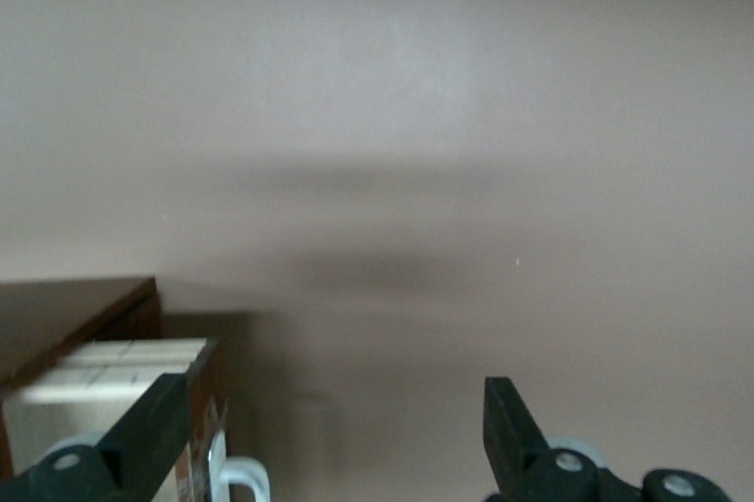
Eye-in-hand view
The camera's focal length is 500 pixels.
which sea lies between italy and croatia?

the adriatic sea lies between italy and croatia.

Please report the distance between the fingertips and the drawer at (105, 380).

Something like 23.2 cm.

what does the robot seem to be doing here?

opening or closing a drawer

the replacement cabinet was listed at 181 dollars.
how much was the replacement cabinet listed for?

181 dollars

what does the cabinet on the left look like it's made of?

it looks like it's made of dark brown wood.

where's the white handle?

it's on the front of the open drawer.

